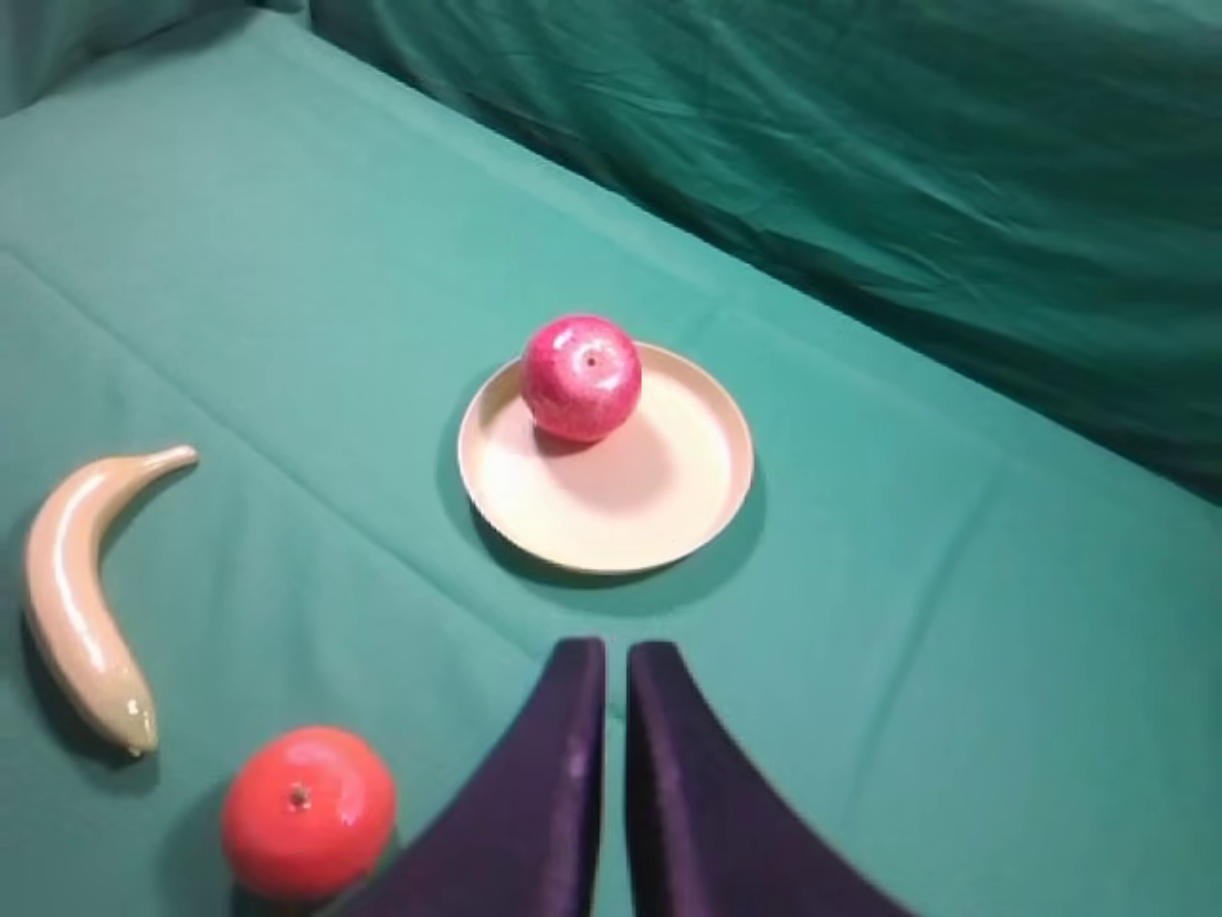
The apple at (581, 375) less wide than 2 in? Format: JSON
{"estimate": false}
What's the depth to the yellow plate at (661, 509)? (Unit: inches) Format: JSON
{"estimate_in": 22.7}
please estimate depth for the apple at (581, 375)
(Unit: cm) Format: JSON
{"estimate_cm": 54.3}
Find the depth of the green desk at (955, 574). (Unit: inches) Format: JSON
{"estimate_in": 22.1}
